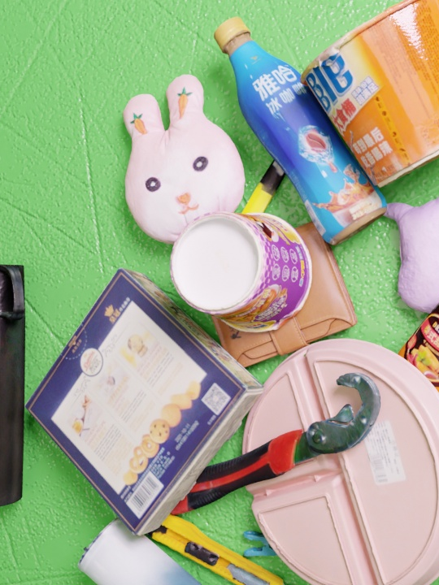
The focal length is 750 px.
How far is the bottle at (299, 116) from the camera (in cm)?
66.3
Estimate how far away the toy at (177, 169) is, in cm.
71.3
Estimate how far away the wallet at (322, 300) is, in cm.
70.1
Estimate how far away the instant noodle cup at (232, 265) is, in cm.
64.5
